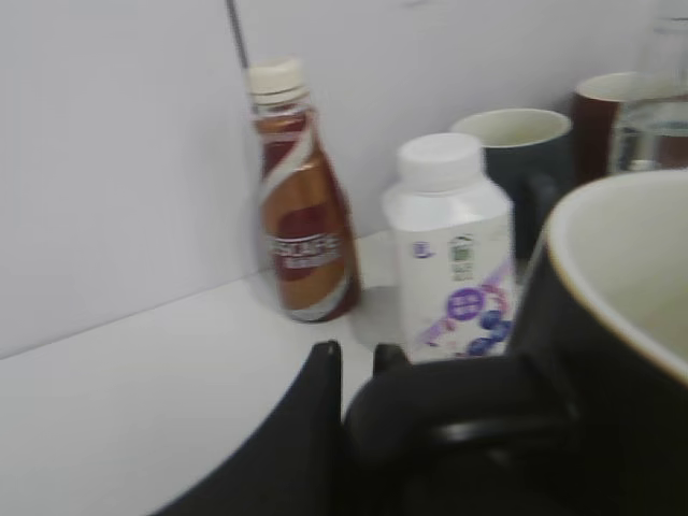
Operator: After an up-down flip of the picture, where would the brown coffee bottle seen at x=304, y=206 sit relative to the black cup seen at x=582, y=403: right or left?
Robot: Left.
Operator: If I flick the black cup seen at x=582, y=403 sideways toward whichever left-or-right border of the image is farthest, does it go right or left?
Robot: Left.
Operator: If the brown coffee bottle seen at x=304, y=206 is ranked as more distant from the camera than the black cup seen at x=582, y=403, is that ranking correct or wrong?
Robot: Correct.
